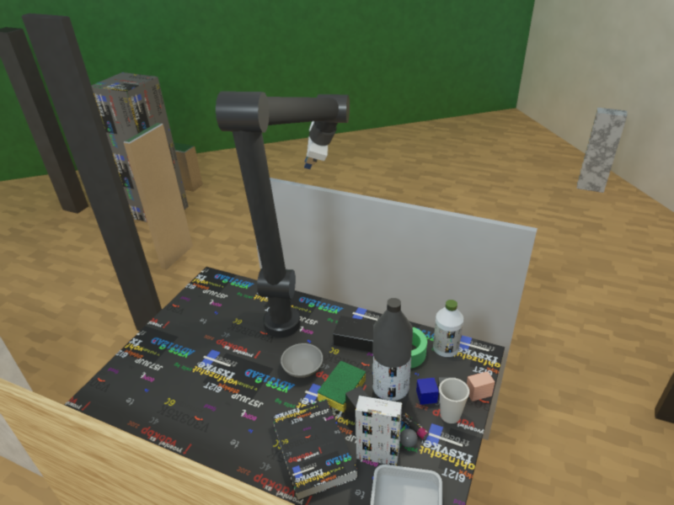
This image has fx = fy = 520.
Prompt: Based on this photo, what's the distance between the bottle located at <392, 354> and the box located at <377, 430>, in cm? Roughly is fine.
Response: 16 centimeters

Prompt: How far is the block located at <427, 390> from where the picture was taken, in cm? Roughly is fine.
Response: 125 centimeters

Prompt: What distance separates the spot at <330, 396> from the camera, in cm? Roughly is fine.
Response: 125 centimeters

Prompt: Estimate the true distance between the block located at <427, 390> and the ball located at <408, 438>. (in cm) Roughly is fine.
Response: 14 centimeters

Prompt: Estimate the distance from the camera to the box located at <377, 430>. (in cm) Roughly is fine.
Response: 108 centimeters

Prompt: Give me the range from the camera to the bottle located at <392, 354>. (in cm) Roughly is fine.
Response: 114 centimeters

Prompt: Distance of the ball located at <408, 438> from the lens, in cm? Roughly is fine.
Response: 115 centimeters

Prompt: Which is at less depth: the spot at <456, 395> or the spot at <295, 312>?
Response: the spot at <456, 395>

